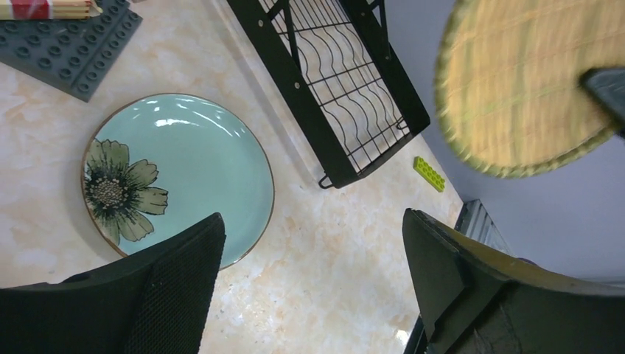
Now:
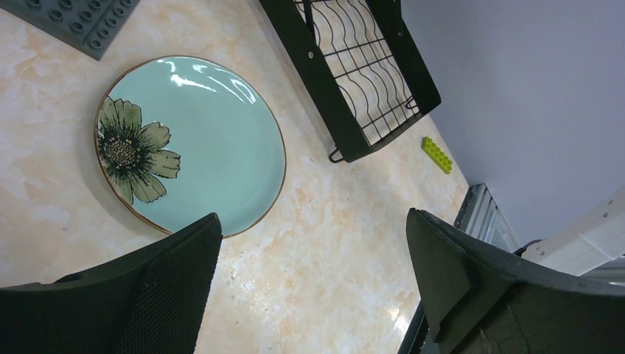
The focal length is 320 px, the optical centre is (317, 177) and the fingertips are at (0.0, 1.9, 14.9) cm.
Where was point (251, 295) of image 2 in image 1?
[240, 328]
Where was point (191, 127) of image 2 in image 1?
[178, 162]
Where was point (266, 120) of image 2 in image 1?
[253, 151]
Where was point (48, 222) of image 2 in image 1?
[34, 266]
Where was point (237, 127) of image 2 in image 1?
[225, 160]
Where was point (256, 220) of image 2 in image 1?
[245, 251]
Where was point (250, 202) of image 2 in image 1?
[238, 234]
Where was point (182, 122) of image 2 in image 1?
[169, 158]
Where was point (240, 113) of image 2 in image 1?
[227, 145]
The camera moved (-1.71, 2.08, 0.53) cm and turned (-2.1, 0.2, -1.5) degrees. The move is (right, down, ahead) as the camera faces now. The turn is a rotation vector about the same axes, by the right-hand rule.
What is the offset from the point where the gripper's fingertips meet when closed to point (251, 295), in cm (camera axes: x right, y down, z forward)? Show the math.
In image 1: (240, 328)
Lens distortion: small
With the camera's turn undone = (240, 328) rotated by (2.1, -0.2, 1.5) degrees = (236, 312)
Disparity in y = 312 - 295 = 17 px
Pixels from centre = 312 - 177 = 135 px
Depth = (focal length · move down - pixels from centre · move ahead) / disparity = (320 · 2.08 - 135 · 0.53) / 17 = (665.6 - 71.55) / 17 = 594.05 / 17 = 34.9 cm
Right of the camera ≈ -7.3 cm
Down from the camera ≈ 13.0 cm
From the fingertips = (right, down, depth) - fingertips = (-7.3, 13.0, 34.9) - (0.0, 1.9, 14.9) = (-7.3, 11.1, 20.0) cm
Between the fingers? no
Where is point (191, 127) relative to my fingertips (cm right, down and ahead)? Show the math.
In image 1: (178, 162)
Lens distortion: small
With the camera's turn undone = (178, 162) rotated by (2.1, -0.2, 1.5) degrees = (177, 147)
Disparity in y = 147 - 127 = 20 px
Pixels from centre = 147 - 177 = -30 px
Depth = (focal length · move down - pixels from centre · move ahead) / disparity = (320 · 2.08 - (-30) · 0.53) / 20 = (665.6 - (-15.9)) / 20 = 681.5 / 20 = 34.1 cm
Right of the camera ≈ -13.6 cm
Down from the camera ≈ -5.3 cm
From the fingertips = (right, down, depth) - fingertips = (-13.6, -5.3, 34.1) - (0.0, 1.9, 14.9) = (-13.6, -7.2, 19.2) cm
Between the fingers? no
